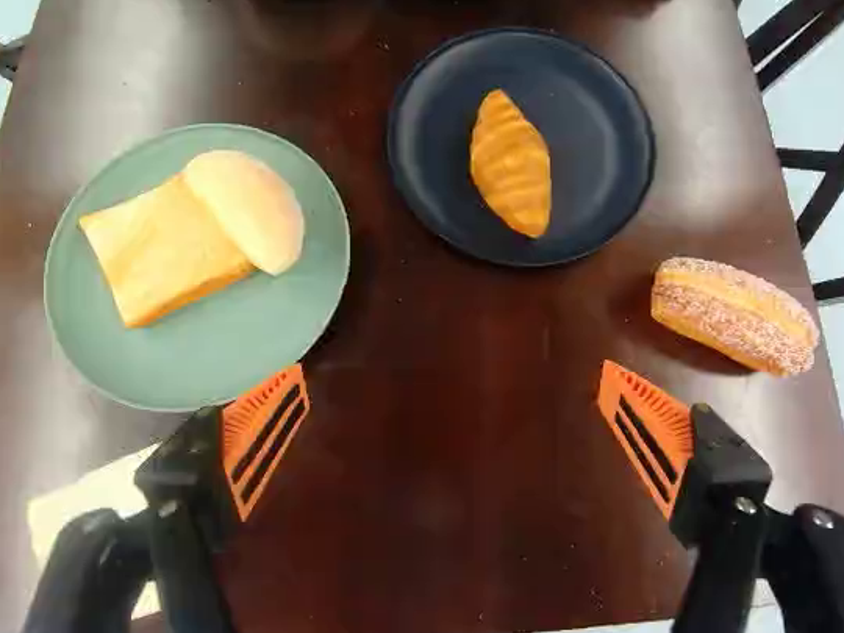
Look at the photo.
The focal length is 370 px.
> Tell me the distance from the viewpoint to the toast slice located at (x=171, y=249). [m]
0.314m.
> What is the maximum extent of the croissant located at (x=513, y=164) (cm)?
12.0cm.
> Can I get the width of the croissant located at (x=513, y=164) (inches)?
2.8in.
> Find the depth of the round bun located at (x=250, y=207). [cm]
28.9cm.
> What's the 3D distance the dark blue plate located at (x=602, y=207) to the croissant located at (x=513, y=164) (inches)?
4.1in.
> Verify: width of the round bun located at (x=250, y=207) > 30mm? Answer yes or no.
Yes.
